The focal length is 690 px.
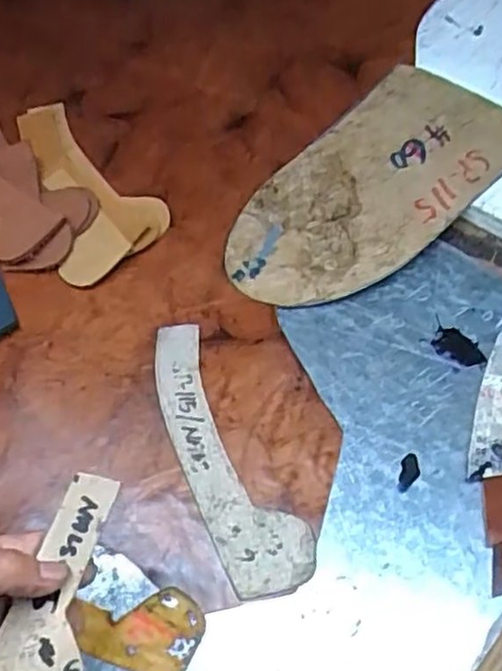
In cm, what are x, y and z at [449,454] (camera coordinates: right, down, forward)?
(13.3, 8.0, 45.0)

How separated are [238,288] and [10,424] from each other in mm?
193

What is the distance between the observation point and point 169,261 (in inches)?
21.90

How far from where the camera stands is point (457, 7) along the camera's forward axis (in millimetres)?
693

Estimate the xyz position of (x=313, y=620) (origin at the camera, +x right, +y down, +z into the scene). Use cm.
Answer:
(3.7, 17.0, 39.7)

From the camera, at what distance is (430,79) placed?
0.645 metres

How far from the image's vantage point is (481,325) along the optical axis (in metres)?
0.509

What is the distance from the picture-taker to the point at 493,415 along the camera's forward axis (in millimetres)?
460

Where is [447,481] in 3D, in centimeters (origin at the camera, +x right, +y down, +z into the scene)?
(13.0, 9.6, 43.9)

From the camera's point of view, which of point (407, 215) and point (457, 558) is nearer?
point (457, 558)

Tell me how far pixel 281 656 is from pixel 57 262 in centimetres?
34.4

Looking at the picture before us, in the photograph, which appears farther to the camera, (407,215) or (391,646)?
(407,215)

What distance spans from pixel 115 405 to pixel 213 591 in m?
0.152

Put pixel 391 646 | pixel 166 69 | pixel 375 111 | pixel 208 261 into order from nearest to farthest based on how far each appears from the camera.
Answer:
1. pixel 391 646
2. pixel 208 261
3. pixel 375 111
4. pixel 166 69

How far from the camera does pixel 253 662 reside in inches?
15.14

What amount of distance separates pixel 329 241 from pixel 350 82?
18.7 centimetres

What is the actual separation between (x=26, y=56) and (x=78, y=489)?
20.90 inches

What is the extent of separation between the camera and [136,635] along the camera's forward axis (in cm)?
39.7

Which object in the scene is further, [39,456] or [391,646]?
[39,456]

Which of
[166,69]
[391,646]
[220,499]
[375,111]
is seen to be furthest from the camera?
[166,69]

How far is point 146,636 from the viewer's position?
0.396m

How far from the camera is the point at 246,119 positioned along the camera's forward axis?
64.9 centimetres

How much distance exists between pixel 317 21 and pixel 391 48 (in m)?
0.095
